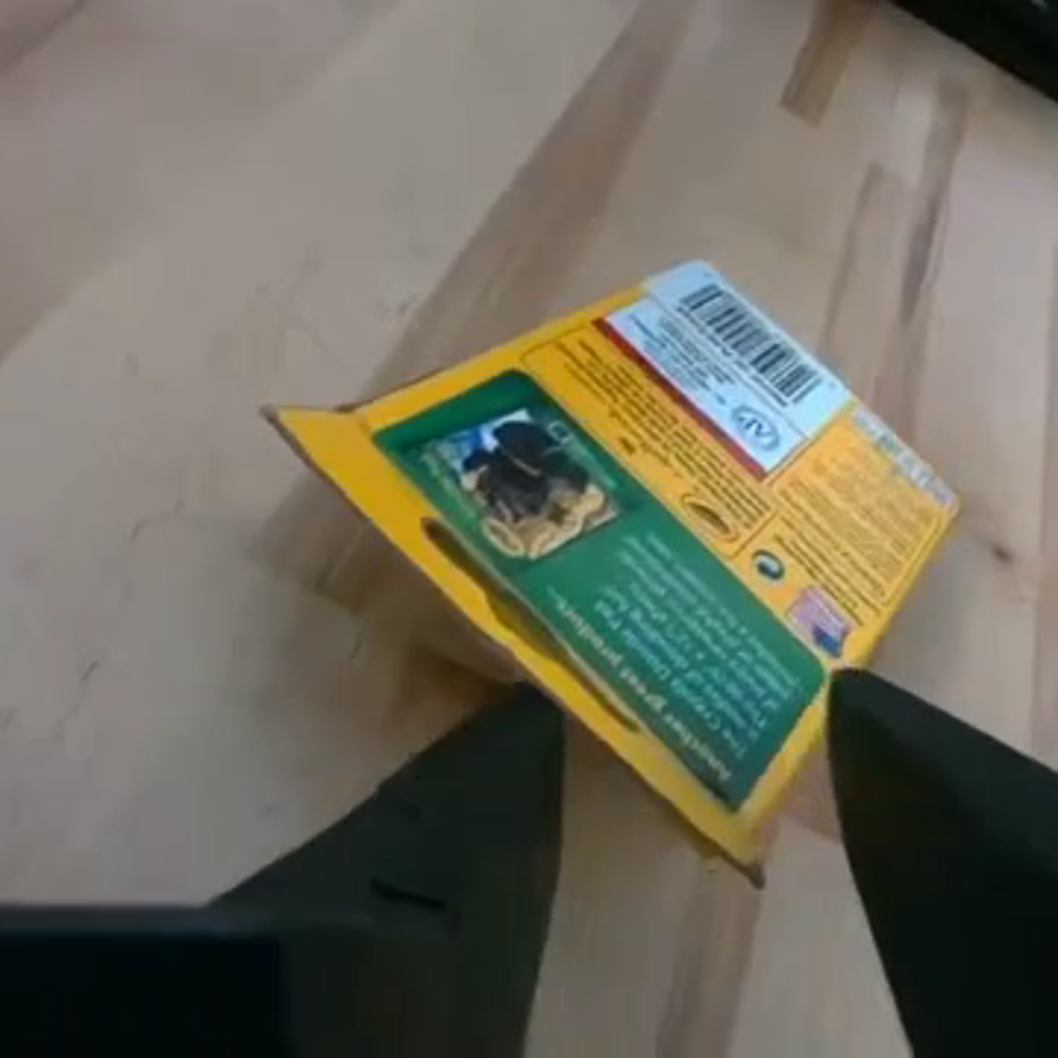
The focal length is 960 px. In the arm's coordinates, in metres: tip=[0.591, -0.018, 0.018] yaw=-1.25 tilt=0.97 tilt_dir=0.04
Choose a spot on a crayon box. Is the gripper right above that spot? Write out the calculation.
Crayon box: pixel (639, 559)
Spot straight below the gripper: (656, 744)
Gap right in the image ≈ -0.002 m
Gap up in the image ≈ 0.027 m
Image right, in the arm's axes = (cos(yaw), sin(yaw)) = (cos(-1.25), sin(-1.25)) = (0.315, -0.949)
Image up, in the arm's axes = (-sin(yaw), cos(yaw)) = (0.949, 0.315)
Move = gap right × image right + gap up × image up = -0.002 × (0.315, -0.949) + 0.027 × (0.949, 0.315) = (0.025, 0.010) m
Target = tip + move = (0.591, -0.018) + (0.025, 0.010) = (0.616, -0.008) m
Distance to move = √(0.025² + 0.010²) = 0.027 m
Lined up (within 0.02 m)? 0.027 ≥ 0.02, so no
